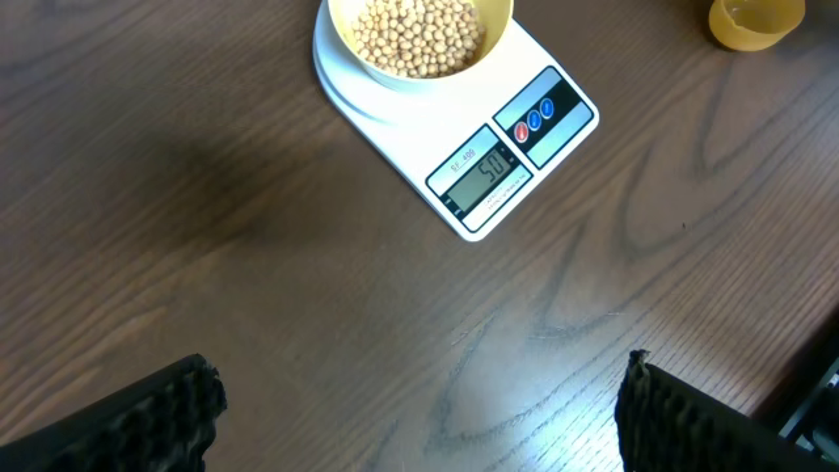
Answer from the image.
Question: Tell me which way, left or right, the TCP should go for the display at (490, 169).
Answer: right

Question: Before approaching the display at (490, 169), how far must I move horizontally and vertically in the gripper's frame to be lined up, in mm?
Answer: 52 mm right, then 26 mm down

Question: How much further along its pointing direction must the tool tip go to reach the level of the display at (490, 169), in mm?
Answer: 246 mm

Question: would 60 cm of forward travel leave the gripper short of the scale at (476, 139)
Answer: no

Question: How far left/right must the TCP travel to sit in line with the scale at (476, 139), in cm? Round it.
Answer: 4 cm right

